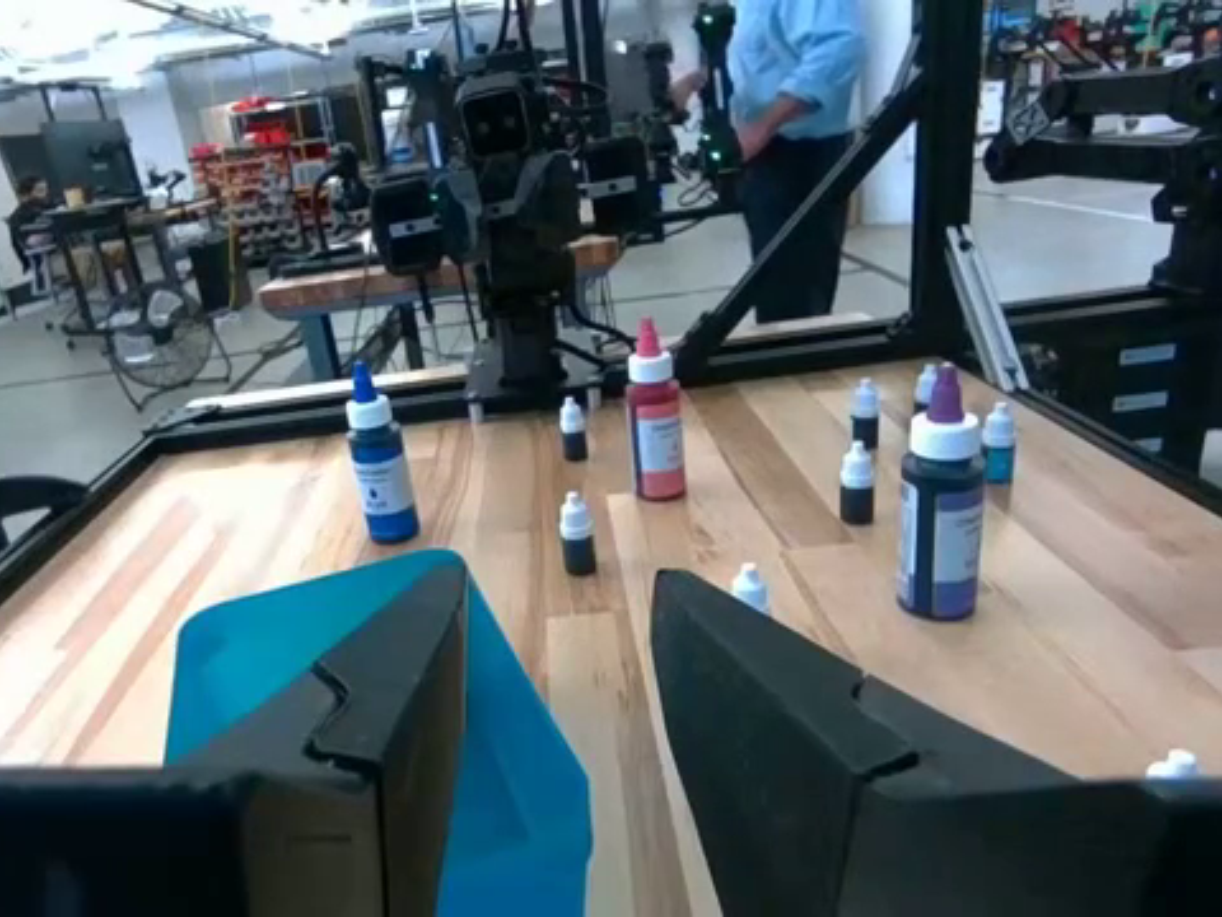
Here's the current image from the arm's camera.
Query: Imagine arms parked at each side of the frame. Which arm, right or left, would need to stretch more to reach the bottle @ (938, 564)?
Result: left
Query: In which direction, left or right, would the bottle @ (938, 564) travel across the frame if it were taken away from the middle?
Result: right
